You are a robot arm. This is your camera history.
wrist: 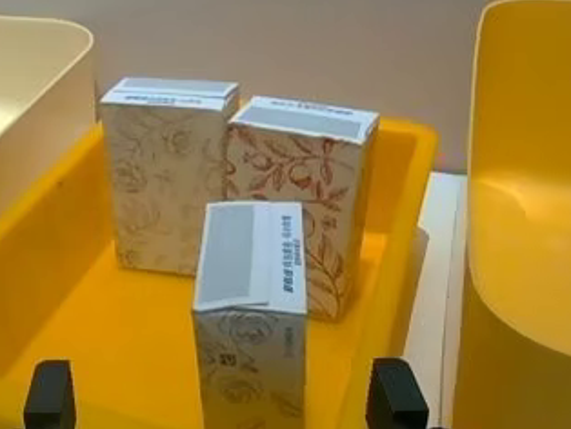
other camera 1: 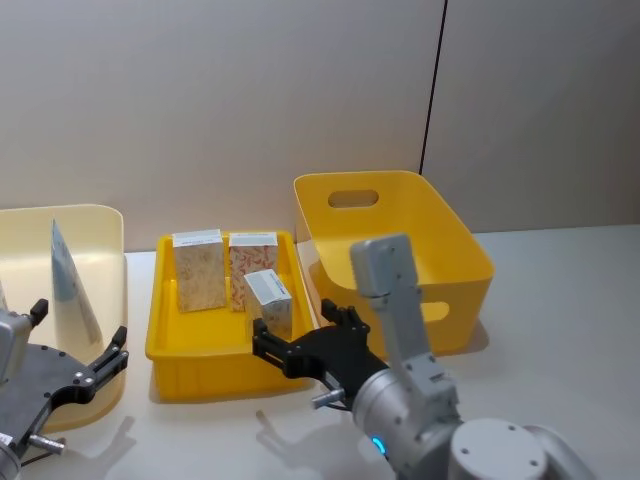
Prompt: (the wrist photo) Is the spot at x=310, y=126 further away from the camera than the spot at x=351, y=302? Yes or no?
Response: no

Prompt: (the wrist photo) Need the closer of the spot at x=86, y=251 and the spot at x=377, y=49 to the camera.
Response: the spot at x=86, y=251

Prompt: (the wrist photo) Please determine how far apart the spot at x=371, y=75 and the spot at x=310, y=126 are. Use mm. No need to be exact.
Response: approx. 174 mm

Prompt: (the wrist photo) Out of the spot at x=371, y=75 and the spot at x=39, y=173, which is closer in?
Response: the spot at x=39, y=173

